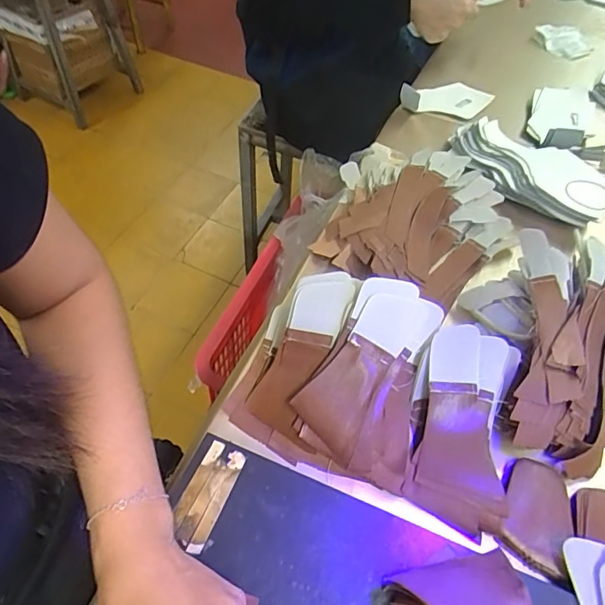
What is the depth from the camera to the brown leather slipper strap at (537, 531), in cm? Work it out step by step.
Edge pixels: (538, 461), (535, 571)
Actual span parallel to the image plane ~ 8.8 cm
Span in pixels = sqrt((538 - 535)**2 + (571 - 461)**2) = 110 px
Focal length ~ 480 px
Depth = focal length * actual span / span in pixels = 480 * 8.8 / 110 = 38.4 cm
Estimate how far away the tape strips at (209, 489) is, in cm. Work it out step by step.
Edge pixels: (227, 444), (184, 549)
Actual span parallel to the image plane ~ 8.5 cm
Span in pixels = sqrt((227 - 184)**2 + (549 - 444)**2) = 113 px
Depth = focal length * actual span / span in pixels = 480 * 8.5 / 113 = 36.1 cm
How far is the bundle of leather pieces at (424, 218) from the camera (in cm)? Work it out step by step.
Edge pixels: (340, 175), (510, 243)
Actual span parallel to the image plane ~ 21.7 cm
Span in pixels = sqrt((510 - 340)**2 + (243 - 175)**2) = 183 px
Depth = focal length * actual span / span in pixels = 480 * 21.7 / 183 = 56.9 cm
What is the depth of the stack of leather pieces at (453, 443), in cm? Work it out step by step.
Edge pixels: (486, 335), (450, 524)
Actual span parallel to the image plane ~ 16.5 cm
Span in pixels = sqrt((486 - 450)**2 + (524 - 335)**2) = 192 px
Depth = focal length * actual span / span in pixels = 480 * 16.5 / 192 = 41.2 cm
